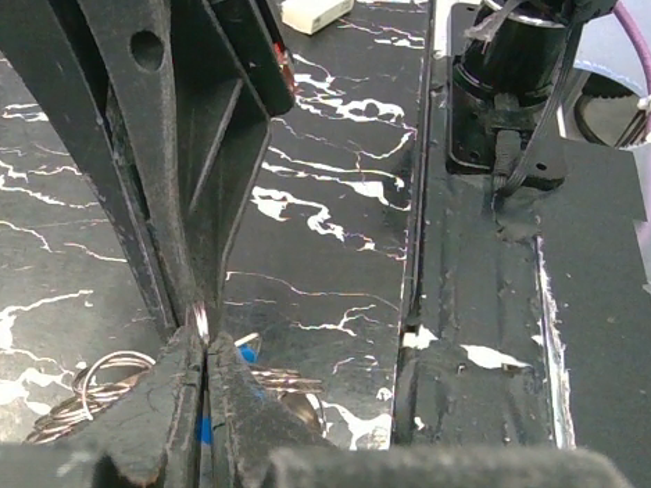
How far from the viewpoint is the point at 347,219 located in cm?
35.4

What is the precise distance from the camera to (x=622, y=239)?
37.4cm

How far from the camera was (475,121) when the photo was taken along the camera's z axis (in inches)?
16.53

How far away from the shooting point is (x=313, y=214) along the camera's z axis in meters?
0.353

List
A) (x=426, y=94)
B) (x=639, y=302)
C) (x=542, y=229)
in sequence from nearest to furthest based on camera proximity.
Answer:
(x=639, y=302)
(x=542, y=229)
(x=426, y=94)

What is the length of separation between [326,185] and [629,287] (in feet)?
0.559

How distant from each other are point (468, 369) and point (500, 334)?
1.14 inches

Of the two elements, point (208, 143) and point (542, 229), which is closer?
point (208, 143)

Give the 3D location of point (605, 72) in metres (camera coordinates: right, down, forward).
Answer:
(0.201, -0.125, 0.487)

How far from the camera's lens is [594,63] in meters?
0.496

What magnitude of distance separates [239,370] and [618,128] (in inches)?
16.00

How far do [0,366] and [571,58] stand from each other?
38.7 cm

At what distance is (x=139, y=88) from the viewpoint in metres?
0.138

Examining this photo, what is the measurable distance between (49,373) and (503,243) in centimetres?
25.6

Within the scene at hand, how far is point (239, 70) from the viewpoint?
0.573 ft

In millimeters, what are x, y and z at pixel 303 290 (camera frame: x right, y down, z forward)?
(-13, 24, 316)

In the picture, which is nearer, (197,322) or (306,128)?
(197,322)

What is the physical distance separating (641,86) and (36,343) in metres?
0.448

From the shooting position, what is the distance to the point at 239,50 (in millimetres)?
175

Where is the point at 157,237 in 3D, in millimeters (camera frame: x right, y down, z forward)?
(-44, -2, 152)

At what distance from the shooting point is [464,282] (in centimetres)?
34.0

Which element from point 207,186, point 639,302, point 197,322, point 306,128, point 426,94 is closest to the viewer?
point 197,322

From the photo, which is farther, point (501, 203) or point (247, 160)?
point (501, 203)
